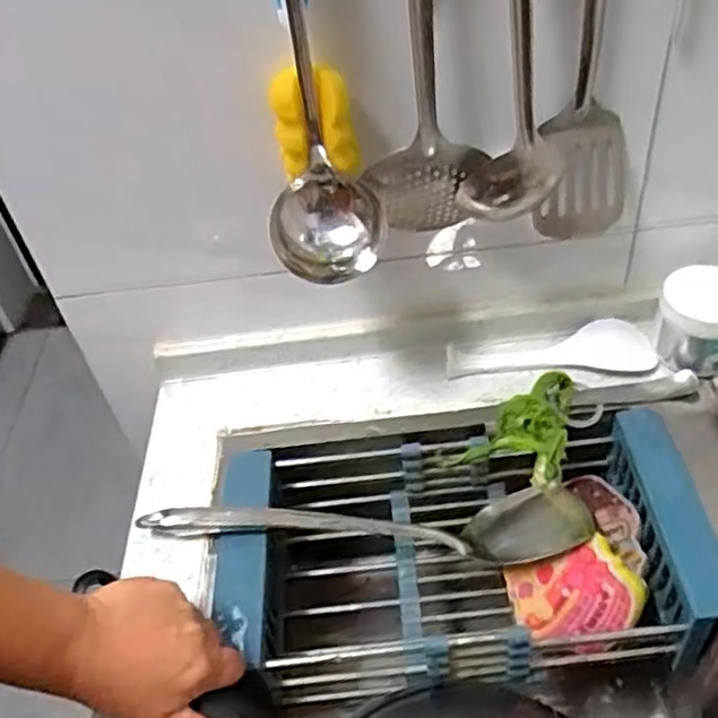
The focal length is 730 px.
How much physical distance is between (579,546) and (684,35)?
0.393 m

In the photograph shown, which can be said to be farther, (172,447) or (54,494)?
(54,494)

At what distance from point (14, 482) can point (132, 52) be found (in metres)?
1.622

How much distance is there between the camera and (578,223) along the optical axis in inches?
24.20

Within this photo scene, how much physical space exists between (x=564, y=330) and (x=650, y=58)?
25.8 centimetres

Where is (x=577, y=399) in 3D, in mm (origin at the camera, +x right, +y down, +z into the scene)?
(197, 37, 647)

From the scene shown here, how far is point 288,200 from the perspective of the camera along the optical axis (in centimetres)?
54.2

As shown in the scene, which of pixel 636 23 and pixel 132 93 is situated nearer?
pixel 636 23

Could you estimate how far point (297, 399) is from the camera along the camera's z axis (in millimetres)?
688

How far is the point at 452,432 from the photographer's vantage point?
650mm

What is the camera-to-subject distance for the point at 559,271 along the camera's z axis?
26.51 inches

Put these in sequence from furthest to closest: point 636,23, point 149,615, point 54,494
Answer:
point 54,494 → point 636,23 → point 149,615

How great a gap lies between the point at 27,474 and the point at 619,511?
1.748 meters

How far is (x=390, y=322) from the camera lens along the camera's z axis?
70.4cm

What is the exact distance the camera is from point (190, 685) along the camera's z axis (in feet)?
1.487

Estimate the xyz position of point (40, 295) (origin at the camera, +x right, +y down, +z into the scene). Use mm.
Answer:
(-915, -182, 2165)

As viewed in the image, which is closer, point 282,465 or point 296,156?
point 296,156

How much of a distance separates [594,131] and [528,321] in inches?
7.48

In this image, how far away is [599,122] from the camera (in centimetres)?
57.8

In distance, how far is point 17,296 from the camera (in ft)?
6.915

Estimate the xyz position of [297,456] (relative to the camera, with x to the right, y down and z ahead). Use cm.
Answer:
(-5.4, 8.7, 65.3)

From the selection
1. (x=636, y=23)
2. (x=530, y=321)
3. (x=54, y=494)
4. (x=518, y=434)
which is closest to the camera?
(x=636, y=23)

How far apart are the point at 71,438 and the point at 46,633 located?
1.694 metres
